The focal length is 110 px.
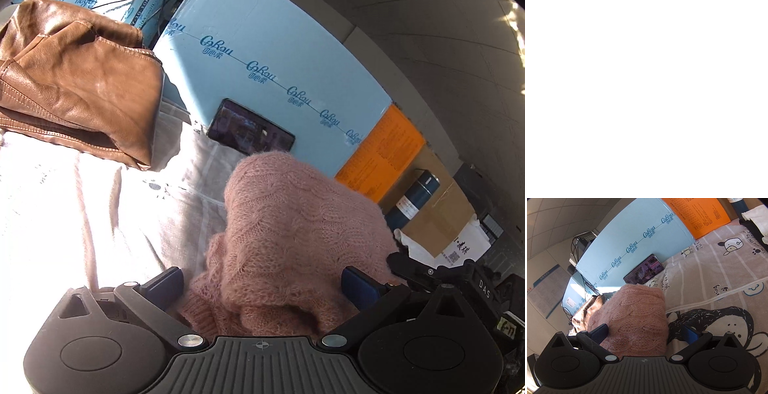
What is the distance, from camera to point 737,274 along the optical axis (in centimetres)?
13.1

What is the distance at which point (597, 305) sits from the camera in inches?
17.63

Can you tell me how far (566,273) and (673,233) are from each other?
271.0cm

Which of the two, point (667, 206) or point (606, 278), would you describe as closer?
point (667, 206)

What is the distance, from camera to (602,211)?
8.984 feet

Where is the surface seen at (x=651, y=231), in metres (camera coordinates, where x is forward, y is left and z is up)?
(0.348, -0.028, 0.235)

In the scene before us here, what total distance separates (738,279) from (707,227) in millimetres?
341

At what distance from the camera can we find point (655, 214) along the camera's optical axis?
31.2 cm

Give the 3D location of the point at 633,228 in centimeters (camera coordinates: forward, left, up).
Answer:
(34.6, 3.8, 25.0)

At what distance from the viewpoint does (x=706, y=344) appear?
0.234ft

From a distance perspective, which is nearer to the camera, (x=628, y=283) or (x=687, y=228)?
(x=687, y=228)

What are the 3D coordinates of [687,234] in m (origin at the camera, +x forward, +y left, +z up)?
(0.340, -0.161, 0.233)

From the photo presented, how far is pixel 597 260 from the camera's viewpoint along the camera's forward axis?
16.58 inches

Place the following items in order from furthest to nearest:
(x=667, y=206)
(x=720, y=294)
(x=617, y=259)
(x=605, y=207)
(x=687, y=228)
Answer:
(x=605, y=207)
(x=617, y=259)
(x=687, y=228)
(x=667, y=206)
(x=720, y=294)

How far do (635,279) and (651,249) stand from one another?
13.2cm

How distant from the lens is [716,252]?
0.196 metres

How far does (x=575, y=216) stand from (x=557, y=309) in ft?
7.624

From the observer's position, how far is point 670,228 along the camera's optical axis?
0.334 metres

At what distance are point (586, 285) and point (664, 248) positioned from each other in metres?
0.430

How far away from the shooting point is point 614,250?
395mm

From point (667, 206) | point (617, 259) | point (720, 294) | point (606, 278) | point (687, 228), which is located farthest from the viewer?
point (606, 278)

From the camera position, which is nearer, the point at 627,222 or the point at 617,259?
the point at 627,222

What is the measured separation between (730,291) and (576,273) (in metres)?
0.633
